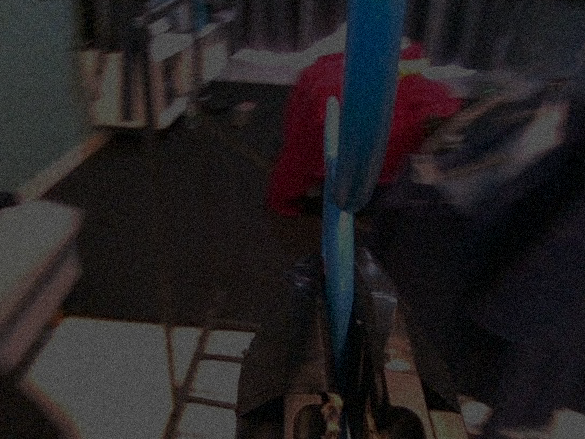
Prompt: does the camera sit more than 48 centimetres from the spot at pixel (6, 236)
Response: yes

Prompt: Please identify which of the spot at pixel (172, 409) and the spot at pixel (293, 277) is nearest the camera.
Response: spot at pixel (293, 277)

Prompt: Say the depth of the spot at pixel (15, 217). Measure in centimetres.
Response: 90.2

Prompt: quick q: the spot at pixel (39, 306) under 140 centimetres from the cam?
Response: yes

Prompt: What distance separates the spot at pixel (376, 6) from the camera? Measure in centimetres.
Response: 6.0

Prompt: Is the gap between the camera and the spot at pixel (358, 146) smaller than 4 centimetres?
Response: no

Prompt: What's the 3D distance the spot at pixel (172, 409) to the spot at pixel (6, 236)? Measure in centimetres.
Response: 48.8

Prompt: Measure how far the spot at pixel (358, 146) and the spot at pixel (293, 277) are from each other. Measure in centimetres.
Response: 3.1

